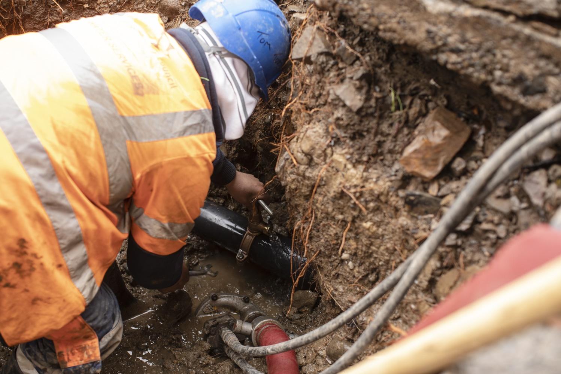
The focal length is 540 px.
The depth of the rock located at (434, 144) is 4.5 ft.
